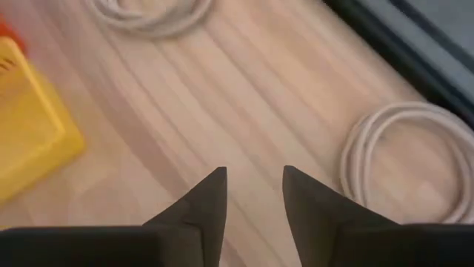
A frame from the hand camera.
<question>Fingertips: closer than 10 cm to the bin at (x=33, y=130)? Yes or no?</question>
<answer>no</answer>
